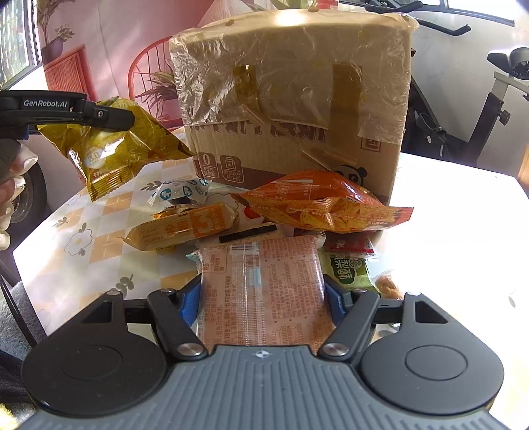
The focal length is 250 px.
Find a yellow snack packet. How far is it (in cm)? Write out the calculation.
Location: (177, 229)
Edge pixels: (177, 213), (184, 242)
Apparent size = √((184 − 177)² + (242 − 213)²) = 30 px
Real size ≈ 3.0 cm
Depth = focal length × real size ÷ apparent size = 250 × 3.0 ÷ 30 = 25.0 cm
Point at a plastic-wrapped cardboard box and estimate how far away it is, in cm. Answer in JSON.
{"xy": [326, 78], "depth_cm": 20.1}
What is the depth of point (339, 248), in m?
0.22
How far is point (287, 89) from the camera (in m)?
0.23
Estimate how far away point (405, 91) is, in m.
0.17
